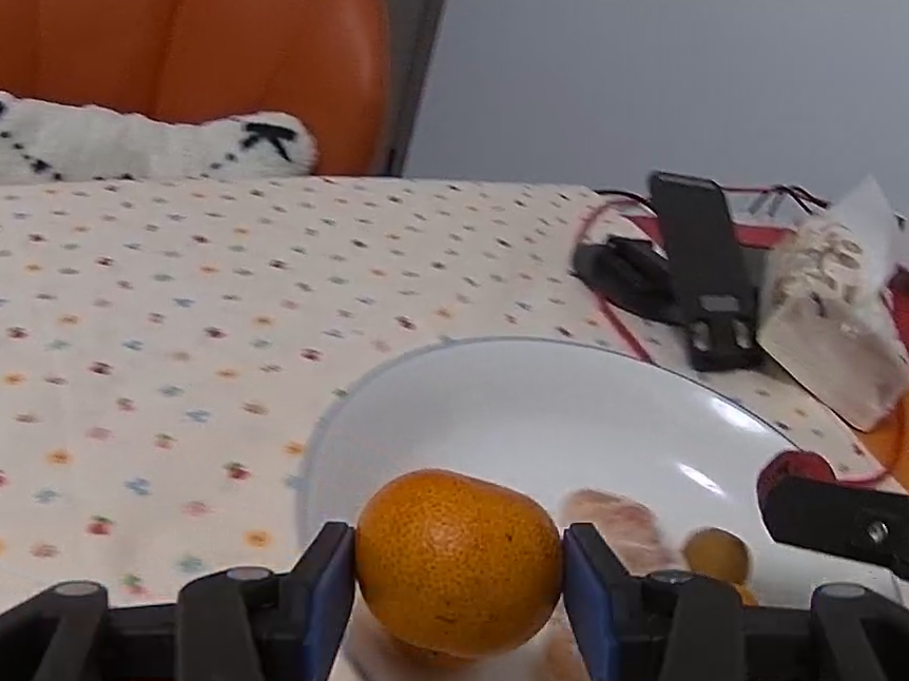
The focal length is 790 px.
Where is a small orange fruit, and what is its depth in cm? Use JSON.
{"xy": [457, 561], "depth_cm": 13.5}
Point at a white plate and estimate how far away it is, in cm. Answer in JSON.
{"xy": [544, 417], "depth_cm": 30.5}
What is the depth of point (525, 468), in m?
0.294
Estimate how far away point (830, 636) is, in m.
0.083
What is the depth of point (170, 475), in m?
0.257
